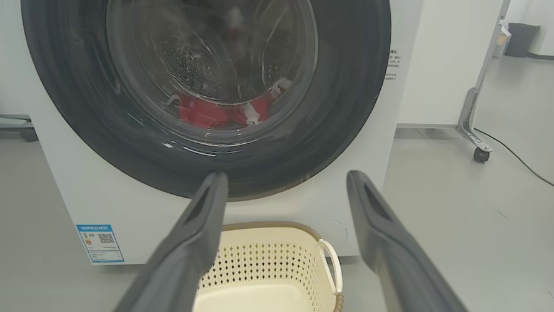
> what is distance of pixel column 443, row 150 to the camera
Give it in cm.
Roughly 116.5 centimeters.
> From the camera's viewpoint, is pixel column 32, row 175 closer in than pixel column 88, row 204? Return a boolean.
false
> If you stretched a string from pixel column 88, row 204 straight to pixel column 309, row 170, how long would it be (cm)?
Looks like 38.7 centimeters.
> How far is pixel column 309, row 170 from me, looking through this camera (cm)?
47.2 centimeters.
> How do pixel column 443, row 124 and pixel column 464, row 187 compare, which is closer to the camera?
It looks like pixel column 464, row 187 is nearer.
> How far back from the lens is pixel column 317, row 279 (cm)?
It's about 53.7 centimeters away.
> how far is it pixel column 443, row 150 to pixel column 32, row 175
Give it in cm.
Around 140.5 centimeters, point to point.
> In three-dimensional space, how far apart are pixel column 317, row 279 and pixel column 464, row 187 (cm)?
About 67.6 centimeters, straight-line.
